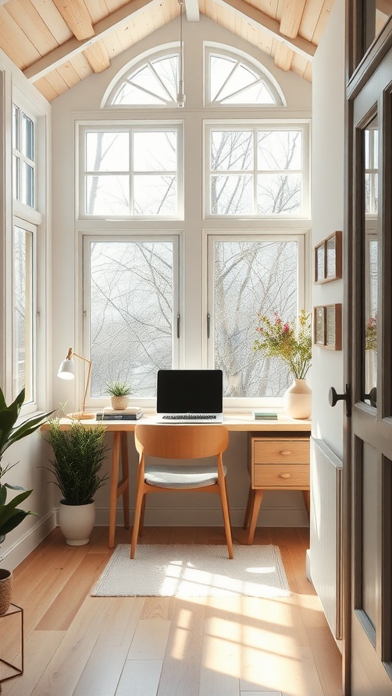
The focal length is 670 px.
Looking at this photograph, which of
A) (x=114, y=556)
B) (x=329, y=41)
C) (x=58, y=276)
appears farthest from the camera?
(x=58, y=276)

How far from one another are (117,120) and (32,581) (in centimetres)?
300

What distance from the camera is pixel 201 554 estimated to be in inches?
152

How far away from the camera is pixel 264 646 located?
2717 mm

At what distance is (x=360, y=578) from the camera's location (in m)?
2.17

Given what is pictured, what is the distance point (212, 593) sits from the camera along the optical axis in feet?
10.8

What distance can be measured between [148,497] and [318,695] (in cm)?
235

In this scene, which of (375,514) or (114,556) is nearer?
(375,514)

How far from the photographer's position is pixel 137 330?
4.58 m

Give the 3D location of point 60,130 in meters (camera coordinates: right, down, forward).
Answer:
(-0.92, -1.49, 4.53)

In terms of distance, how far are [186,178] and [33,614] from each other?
287 cm

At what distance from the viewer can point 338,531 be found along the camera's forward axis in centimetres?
248

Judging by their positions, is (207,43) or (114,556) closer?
(114,556)

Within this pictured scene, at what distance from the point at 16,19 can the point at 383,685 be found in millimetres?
3489

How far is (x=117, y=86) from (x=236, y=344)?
197 centimetres

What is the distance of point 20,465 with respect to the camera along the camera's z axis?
3.80m

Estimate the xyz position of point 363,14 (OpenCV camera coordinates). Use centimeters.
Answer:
(55, -109, 218)

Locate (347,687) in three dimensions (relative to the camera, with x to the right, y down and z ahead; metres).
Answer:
(0.52, 1.17, 2.30)

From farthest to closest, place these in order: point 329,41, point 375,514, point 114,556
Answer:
point 114,556
point 329,41
point 375,514

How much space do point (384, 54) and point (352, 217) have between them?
57 cm

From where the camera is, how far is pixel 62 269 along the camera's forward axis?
4.53 m

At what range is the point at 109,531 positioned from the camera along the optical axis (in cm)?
395

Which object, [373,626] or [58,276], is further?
[58,276]
